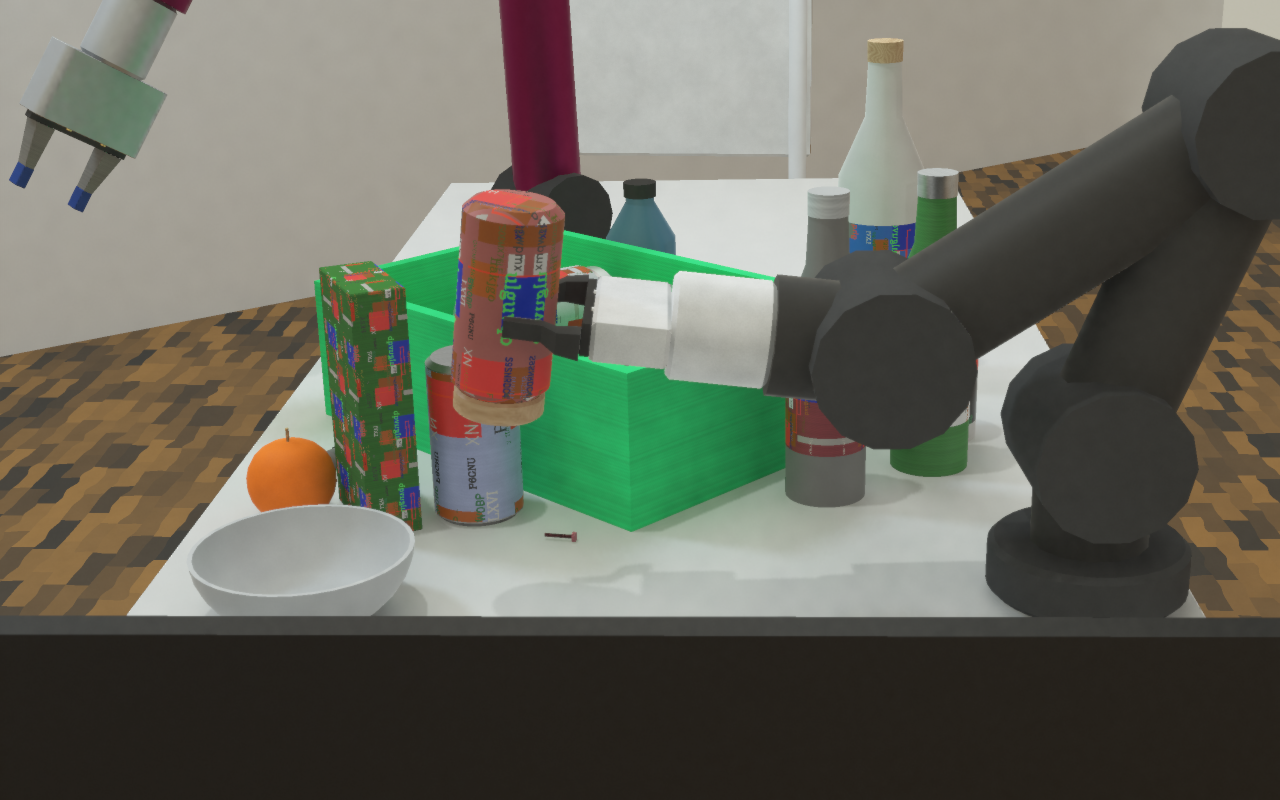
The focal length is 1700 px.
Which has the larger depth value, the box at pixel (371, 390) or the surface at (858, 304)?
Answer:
My answer is the box at pixel (371, 390).
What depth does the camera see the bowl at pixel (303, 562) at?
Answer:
Roughly 115.0 centimetres from the viewpoint.
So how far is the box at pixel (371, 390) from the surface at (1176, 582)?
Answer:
About 55.1 centimetres.
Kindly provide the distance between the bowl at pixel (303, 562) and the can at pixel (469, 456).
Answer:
Around 14.3 centimetres.
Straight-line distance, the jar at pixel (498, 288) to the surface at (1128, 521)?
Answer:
Just about 41.1 centimetres.
